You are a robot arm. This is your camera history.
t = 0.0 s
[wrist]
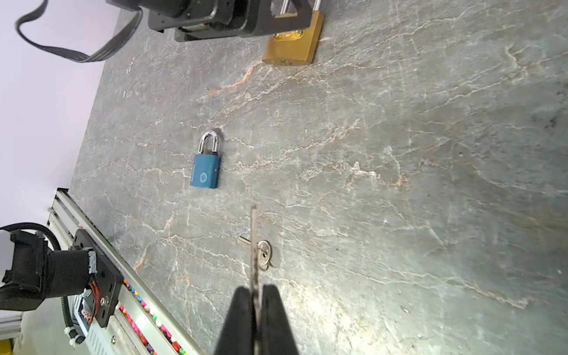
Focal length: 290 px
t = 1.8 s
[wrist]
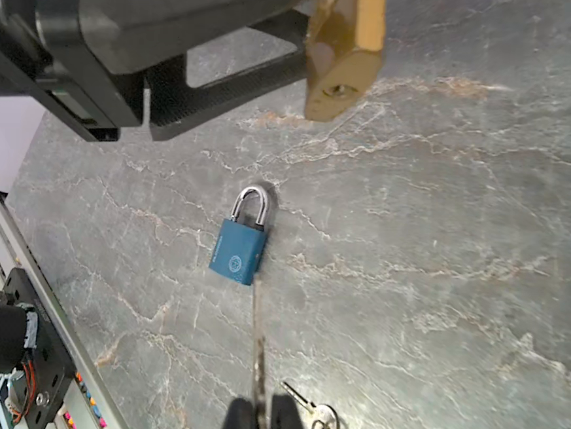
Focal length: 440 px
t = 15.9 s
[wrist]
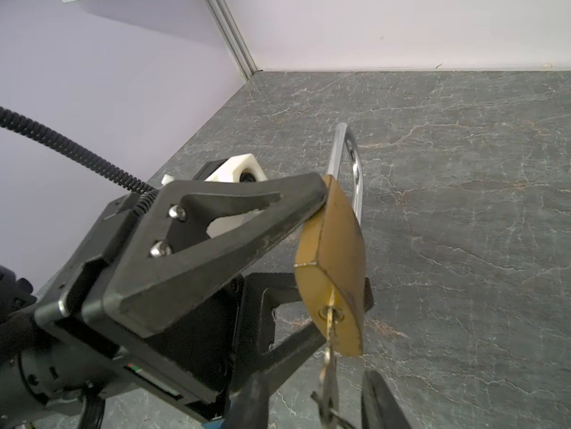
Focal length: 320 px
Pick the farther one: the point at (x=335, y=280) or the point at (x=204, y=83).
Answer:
I think the point at (x=204, y=83).
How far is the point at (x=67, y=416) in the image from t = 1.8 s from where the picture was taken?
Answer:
40.6 cm from the camera.
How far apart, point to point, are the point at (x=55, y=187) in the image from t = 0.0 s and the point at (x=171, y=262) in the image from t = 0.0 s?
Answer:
Just about 50.1 cm.
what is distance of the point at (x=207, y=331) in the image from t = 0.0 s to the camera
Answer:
7.6 cm or so.
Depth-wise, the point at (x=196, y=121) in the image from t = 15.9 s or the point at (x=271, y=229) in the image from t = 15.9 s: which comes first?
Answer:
The point at (x=271, y=229) in the image from t = 15.9 s is nearer the lens.
